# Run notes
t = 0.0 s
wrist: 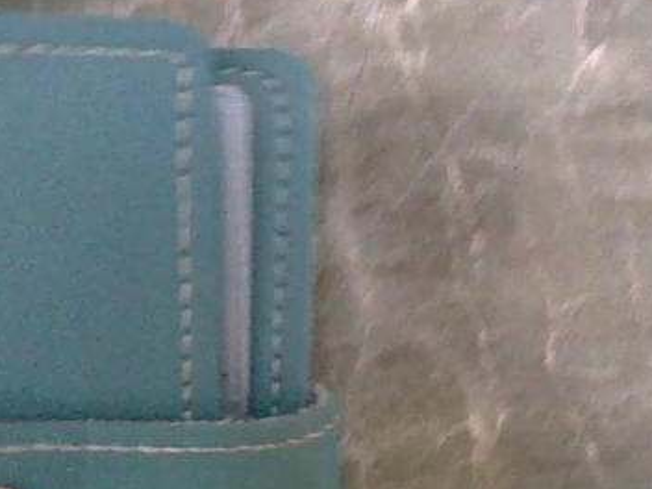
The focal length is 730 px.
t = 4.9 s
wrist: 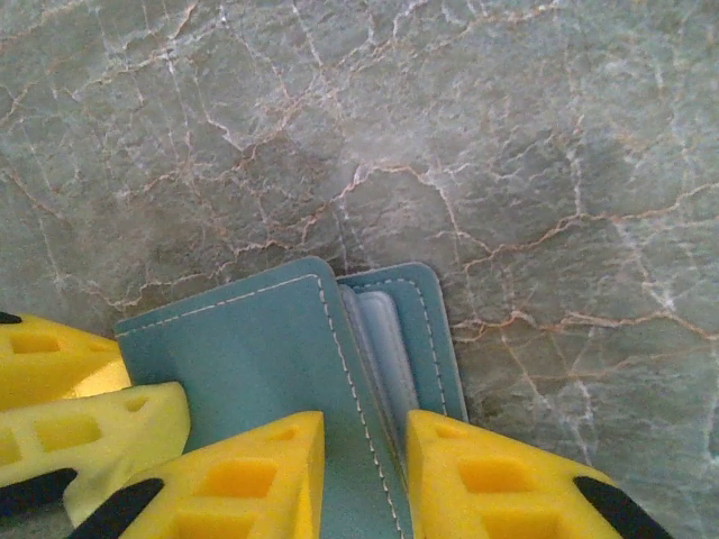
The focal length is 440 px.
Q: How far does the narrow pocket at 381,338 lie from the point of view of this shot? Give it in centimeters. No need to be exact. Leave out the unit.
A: 9
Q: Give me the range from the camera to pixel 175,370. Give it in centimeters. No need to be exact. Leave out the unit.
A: 11
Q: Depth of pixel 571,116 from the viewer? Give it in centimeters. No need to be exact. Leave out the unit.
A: 8
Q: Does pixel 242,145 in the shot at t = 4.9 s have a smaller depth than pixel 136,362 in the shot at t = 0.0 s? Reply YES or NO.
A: NO
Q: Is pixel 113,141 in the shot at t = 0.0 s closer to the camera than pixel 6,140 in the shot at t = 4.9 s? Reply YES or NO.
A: YES
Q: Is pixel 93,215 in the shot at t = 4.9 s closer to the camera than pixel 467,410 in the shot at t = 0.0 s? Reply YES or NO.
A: NO
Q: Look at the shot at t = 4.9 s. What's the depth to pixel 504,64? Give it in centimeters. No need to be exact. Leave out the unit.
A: 8
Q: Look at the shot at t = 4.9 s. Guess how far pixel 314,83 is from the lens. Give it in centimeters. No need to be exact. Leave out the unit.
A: 10
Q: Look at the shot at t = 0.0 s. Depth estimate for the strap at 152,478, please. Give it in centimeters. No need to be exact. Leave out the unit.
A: 8
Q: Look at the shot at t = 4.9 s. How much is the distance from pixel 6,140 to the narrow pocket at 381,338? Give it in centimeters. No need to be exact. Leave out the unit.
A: 13
